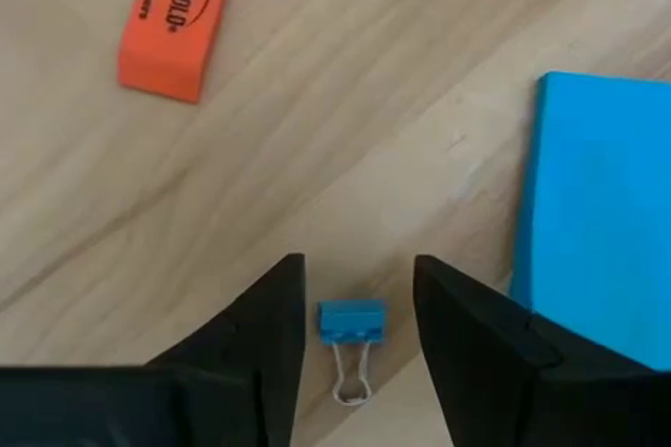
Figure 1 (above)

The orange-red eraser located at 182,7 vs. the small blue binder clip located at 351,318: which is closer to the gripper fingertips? the small blue binder clip
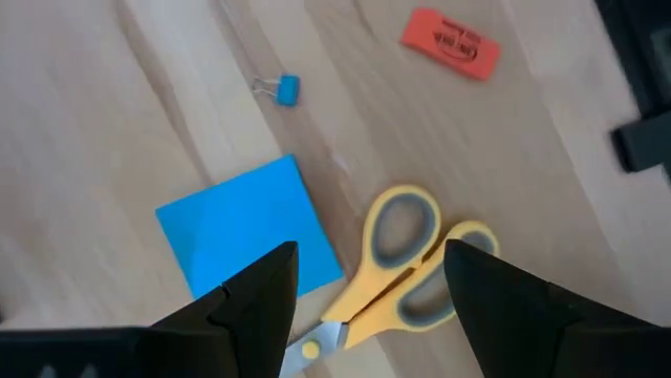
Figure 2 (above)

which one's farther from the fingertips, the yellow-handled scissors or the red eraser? the red eraser
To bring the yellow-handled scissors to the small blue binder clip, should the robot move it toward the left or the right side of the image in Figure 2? left
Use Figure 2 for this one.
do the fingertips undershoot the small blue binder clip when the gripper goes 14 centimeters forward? no
